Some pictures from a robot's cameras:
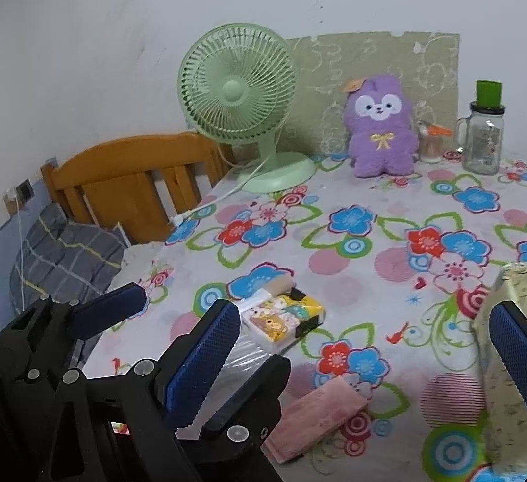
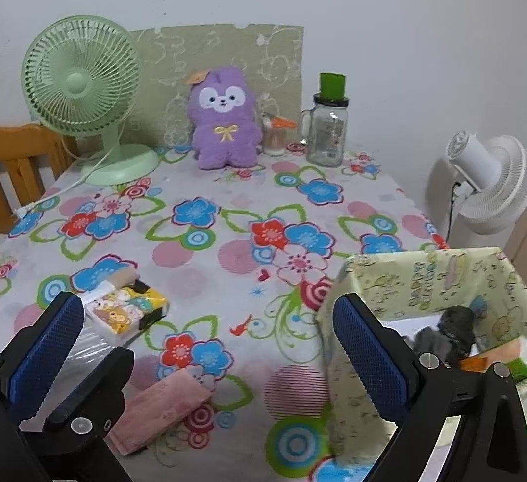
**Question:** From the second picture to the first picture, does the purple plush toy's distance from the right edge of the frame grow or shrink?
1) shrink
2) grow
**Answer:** 1

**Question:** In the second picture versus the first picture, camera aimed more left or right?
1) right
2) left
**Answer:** 1

